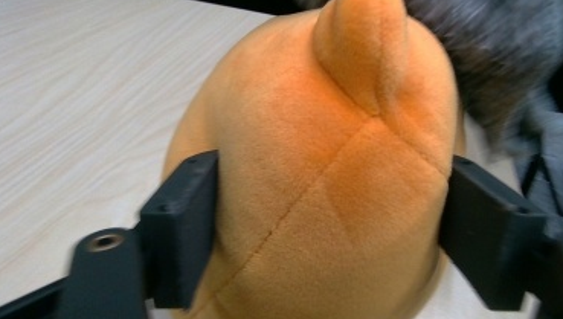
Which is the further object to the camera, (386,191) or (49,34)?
(49,34)

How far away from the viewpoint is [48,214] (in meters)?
0.189

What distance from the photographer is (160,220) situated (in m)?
0.064

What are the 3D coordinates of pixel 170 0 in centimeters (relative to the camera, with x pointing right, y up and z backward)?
(-15.0, 21.4, -44.6)

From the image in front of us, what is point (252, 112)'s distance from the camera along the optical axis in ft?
0.255

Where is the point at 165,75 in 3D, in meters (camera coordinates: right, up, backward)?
(-0.105, 0.076, -0.303)

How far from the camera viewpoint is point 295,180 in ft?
0.239

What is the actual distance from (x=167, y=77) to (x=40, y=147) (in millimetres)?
116

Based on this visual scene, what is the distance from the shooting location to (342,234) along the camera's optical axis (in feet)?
0.239

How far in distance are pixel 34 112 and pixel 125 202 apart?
128 millimetres

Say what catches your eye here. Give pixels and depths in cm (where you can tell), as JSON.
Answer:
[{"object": "cloth", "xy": [496, 37]}, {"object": "plush toy", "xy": [322, 197], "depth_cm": 7.2}, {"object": "small rounded ear", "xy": [363, 37], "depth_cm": 6.7}]

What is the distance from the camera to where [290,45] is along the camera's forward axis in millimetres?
79

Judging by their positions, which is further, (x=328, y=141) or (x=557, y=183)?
(x=557, y=183)

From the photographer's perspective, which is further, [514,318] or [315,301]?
[514,318]

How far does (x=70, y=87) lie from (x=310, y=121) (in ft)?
0.926

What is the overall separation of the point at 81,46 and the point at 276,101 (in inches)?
13.59

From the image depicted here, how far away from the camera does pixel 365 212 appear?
72 millimetres

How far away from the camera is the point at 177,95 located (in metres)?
0.281
